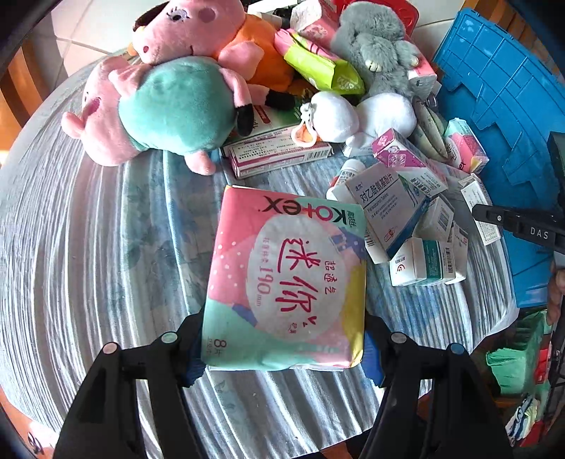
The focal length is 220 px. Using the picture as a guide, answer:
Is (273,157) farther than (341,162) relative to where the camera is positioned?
No

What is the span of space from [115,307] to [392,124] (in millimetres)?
339

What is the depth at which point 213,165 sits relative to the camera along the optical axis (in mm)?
201

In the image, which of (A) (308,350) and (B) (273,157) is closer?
(A) (308,350)

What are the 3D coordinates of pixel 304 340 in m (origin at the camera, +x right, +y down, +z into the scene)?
(0.008, 0.039, 0.078)

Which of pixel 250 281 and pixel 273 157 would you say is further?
pixel 273 157

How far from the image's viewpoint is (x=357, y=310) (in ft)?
0.279

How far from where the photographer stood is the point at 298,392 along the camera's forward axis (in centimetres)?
15.0

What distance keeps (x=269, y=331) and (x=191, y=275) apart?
119mm

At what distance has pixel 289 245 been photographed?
91 mm

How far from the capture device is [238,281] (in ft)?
0.272

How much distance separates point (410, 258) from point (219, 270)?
6.67 inches

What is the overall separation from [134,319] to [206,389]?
87 millimetres

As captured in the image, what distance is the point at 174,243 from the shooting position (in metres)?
0.179

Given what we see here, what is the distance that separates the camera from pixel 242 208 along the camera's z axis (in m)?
0.095

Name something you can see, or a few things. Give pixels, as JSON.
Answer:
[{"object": "grey animal", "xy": [374, 46]}, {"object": "striped tablecloth", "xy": [88, 247]}]

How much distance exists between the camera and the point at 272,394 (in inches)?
5.79

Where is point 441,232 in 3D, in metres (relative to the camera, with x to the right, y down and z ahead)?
(0.182, -0.007, 0.199)
